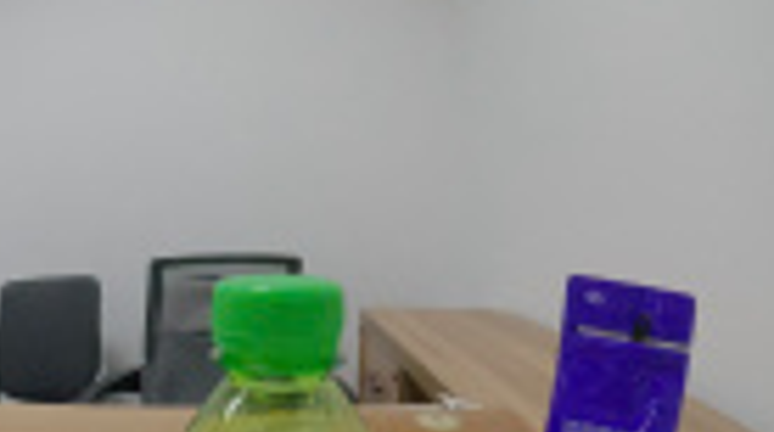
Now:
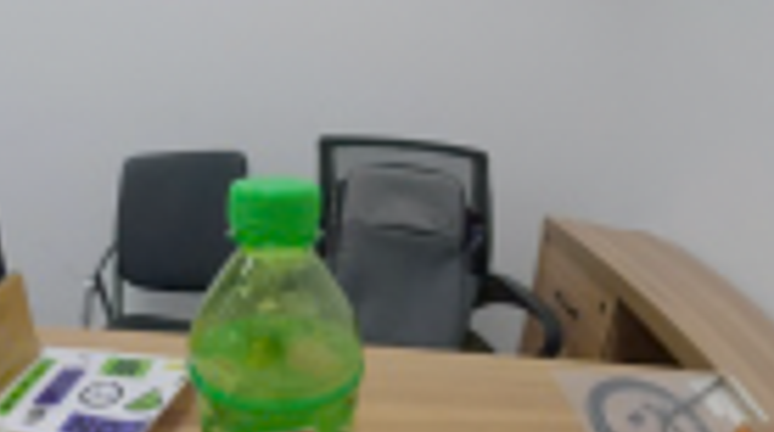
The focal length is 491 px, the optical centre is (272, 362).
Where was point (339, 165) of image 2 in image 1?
[166, 283]
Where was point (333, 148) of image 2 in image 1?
[163, 268]
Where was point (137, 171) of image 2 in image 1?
[11, 294]
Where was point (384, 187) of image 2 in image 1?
[195, 298]
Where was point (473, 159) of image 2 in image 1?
[288, 265]
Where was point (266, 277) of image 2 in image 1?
moved
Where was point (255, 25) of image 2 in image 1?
[112, 161]
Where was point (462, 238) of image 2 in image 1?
hidden
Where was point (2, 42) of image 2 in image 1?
out of view
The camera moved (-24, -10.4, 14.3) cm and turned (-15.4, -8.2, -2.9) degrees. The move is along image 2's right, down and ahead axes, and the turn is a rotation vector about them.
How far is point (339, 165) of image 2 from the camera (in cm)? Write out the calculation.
Same point in image 1: (166, 283)
Lens distortion: too large to triangulate
Depth ≈ 107.5 cm
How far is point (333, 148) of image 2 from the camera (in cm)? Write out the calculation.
Same point in image 1: (163, 268)
Lens distortion: too large to triangulate
Depth ≈ 106.7 cm
